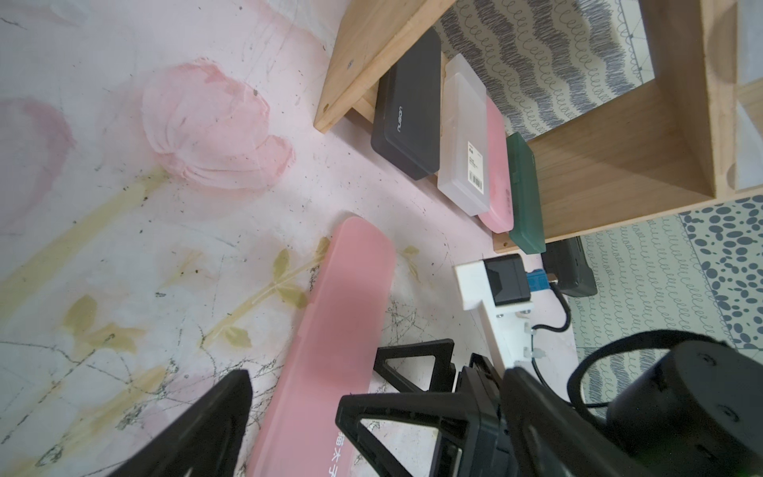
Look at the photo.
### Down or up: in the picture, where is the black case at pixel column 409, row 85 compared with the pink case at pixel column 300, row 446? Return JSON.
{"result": "up"}

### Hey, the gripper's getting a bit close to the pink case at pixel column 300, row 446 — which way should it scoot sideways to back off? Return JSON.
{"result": "right"}

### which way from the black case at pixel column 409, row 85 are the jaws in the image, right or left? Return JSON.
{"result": "left"}

